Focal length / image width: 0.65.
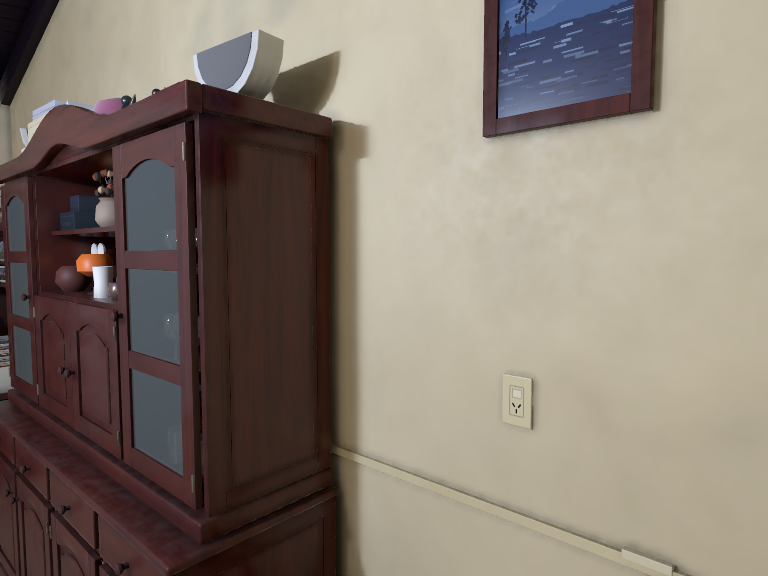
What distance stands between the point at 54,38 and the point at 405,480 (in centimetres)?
337.9

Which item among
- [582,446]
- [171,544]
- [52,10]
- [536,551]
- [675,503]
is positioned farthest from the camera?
[52,10]

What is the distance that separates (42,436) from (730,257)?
7.582ft

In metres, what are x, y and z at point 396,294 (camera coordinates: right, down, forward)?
(0.034, 0.018, 1.379)

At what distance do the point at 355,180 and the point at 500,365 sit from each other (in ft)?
2.187

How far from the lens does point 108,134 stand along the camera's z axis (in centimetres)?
144.8

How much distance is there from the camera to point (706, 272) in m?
0.897

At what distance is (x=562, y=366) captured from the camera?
108.1 centimetres

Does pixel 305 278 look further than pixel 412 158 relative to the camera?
Yes

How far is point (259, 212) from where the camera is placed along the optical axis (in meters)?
1.329

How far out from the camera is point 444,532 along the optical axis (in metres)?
1.313

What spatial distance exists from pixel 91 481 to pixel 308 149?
1.232 metres

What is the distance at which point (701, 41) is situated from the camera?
88.4 cm

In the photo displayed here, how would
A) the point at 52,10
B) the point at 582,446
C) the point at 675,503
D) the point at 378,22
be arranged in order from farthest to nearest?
1. the point at 52,10
2. the point at 378,22
3. the point at 582,446
4. the point at 675,503

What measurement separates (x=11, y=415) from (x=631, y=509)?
2462 millimetres

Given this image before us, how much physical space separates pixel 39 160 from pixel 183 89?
1.110 metres

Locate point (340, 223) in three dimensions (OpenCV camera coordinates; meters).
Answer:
(-0.130, -0.193, 1.510)

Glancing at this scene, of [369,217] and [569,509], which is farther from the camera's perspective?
[369,217]

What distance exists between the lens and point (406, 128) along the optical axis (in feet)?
4.350

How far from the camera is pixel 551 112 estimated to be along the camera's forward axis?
104.5 cm

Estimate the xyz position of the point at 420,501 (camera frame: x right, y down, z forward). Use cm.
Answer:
(9.8, 57.5, 136.1)

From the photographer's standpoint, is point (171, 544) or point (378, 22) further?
point (378, 22)

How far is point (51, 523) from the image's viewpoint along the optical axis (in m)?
1.782
